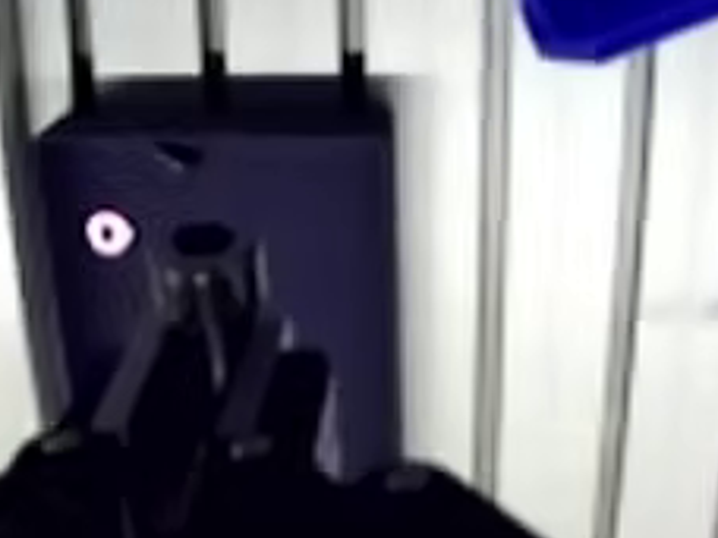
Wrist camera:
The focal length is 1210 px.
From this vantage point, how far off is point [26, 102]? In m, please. 0.438
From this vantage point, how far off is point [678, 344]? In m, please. 0.444
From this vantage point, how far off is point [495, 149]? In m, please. 0.430
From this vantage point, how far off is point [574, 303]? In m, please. 0.443
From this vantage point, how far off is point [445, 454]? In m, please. 0.476
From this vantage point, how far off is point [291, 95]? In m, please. 0.425
